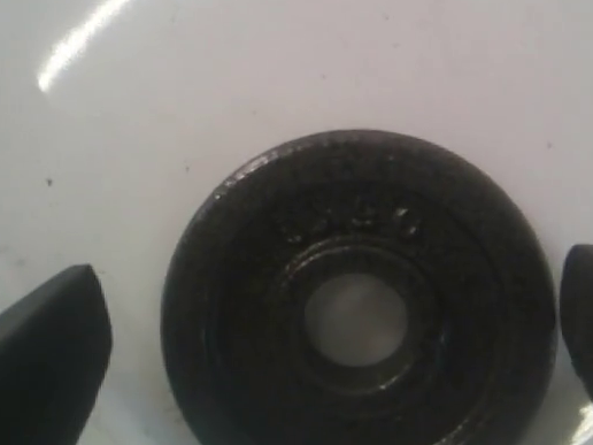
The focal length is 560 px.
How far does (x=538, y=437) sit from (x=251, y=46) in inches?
4.68

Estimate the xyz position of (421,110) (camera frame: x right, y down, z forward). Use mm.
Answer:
(31, -28, 138)

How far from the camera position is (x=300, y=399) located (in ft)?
0.439

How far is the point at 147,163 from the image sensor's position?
14.5 centimetres

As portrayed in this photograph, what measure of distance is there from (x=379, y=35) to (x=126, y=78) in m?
0.065

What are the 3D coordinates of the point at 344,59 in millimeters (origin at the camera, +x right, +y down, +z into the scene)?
(12, -41, 139)

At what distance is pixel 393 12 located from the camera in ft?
0.452

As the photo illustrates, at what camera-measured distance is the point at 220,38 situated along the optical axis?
142 millimetres

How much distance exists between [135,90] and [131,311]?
0.056 meters

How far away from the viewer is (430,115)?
0.138 metres

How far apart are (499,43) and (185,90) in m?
0.079

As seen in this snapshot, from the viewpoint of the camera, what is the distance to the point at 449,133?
0.452 ft

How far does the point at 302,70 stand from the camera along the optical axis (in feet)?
0.460

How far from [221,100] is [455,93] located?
59mm

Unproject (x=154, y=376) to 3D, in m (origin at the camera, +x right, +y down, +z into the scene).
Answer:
(-0.035, 0.038, 0.148)

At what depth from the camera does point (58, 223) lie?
14.8cm

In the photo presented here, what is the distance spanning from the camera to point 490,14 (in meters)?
0.136

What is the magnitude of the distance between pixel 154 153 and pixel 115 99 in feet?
0.056
